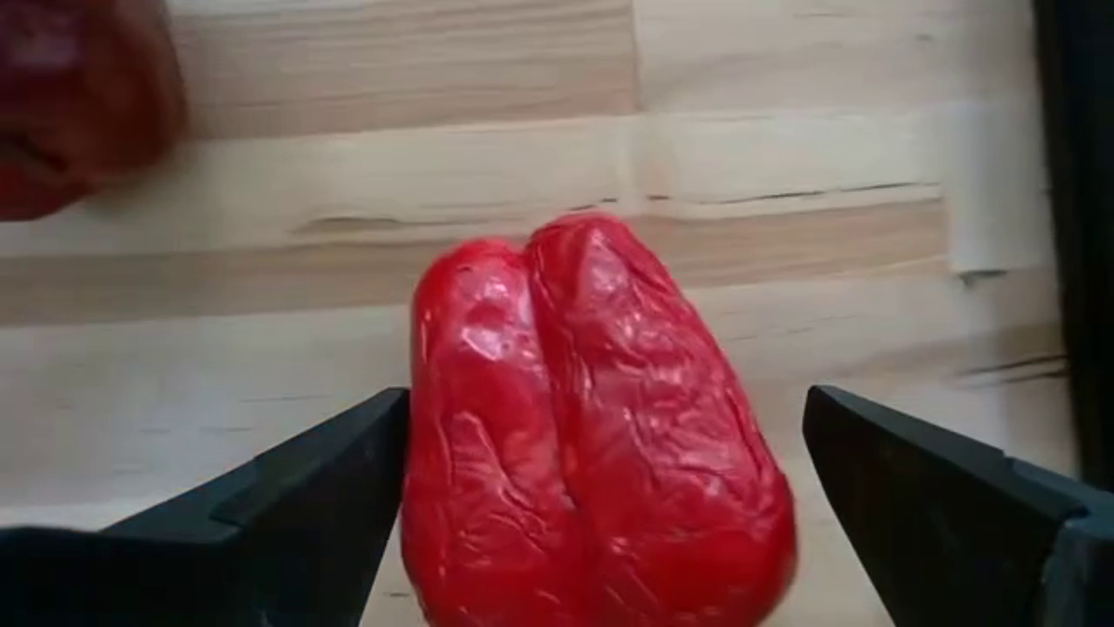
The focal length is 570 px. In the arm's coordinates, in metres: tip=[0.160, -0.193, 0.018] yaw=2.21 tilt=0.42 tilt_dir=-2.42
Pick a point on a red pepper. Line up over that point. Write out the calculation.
Red pepper: pixel (592, 434)
Spot straight below the gripper: (621, 412)
Error right in the picture ≈ -0.006 m
Error up in the picture ≈ -0.002 m
Picture right, in the arm's axes = (cos(yaw), sin(yaw)) = (cos(2.21), sin(2.21)) = (-0.597, 0.803)
Picture up, in the arm's axes = (-sin(yaw), cos(yaw)) = (-0.803, -0.597)
Move = error right * picture right + error up * picture up = -0.006 * (-0.597, 0.803) + (-0.002) * (-0.803, -0.597) = (0.005, -0.004) m
New position = tip + move = (0.160, -0.193) + (0.005, -0.004) = (0.165, -0.197) m
Length of the move = sqrt(0.005^2 + (-0.004)^2) = 0.006 m
Lined up before moving (within 0.02 m)? 0.006 < 0.02, so yes
